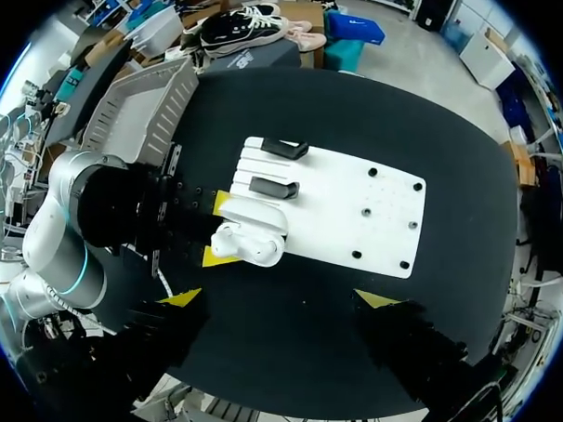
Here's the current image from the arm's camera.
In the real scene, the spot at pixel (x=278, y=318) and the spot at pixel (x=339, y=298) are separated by 0.10 m, point to point.
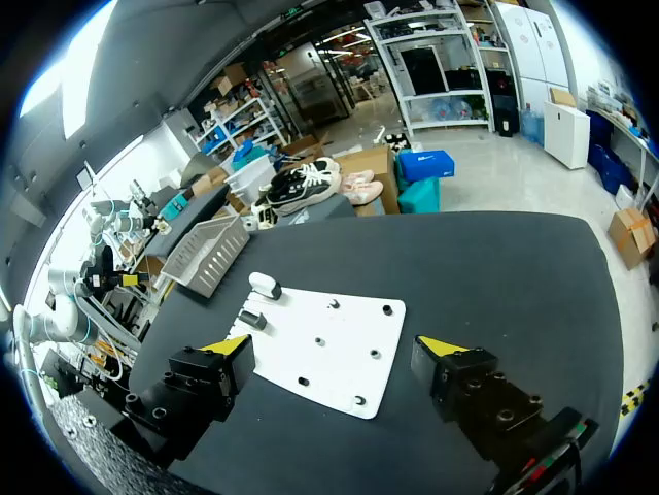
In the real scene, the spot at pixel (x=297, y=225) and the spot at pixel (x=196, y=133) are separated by 5.37 m, point to point.
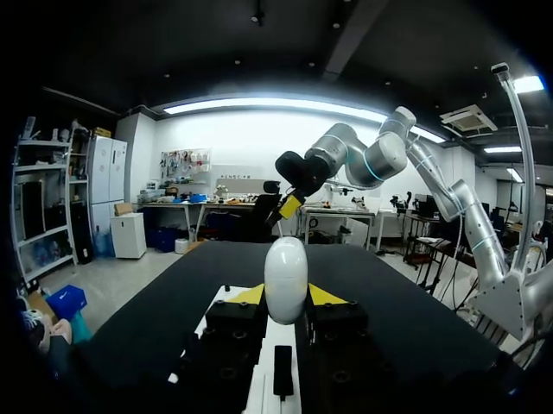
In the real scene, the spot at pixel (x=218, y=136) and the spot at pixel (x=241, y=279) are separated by 3.21 m, point to point.
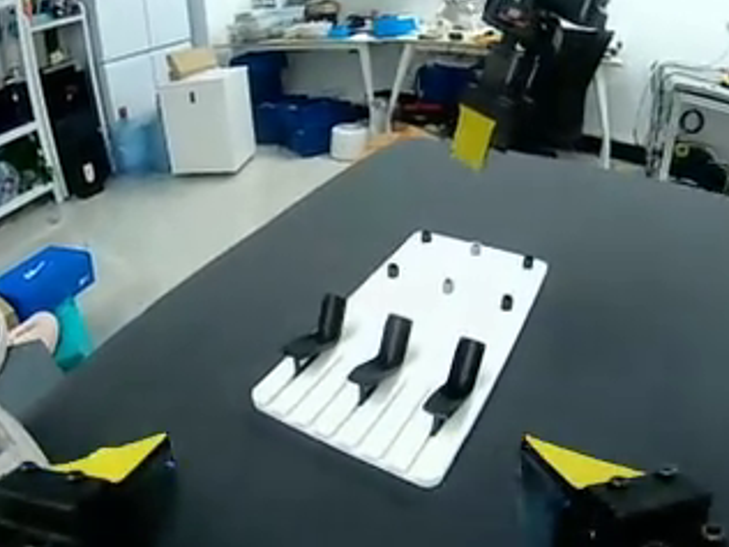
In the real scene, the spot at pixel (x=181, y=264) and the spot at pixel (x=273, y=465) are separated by 1.88 m, point to point.
